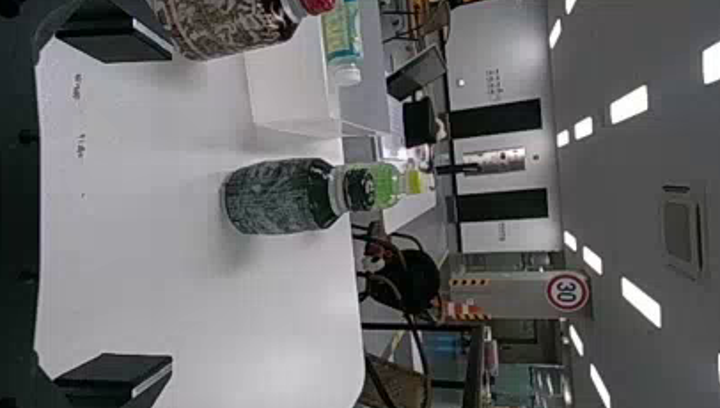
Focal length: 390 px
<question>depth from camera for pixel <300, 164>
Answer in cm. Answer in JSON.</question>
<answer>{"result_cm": 34.3}</answer>
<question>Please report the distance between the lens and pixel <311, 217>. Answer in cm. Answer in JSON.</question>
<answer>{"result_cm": 33.6}</answer>
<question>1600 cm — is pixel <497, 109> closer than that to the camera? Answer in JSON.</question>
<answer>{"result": true}</answer>
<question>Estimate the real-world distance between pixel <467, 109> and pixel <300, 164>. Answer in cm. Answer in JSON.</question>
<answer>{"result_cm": 755.4}</answer>
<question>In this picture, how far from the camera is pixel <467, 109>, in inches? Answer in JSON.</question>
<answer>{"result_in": 290.3}</answer>
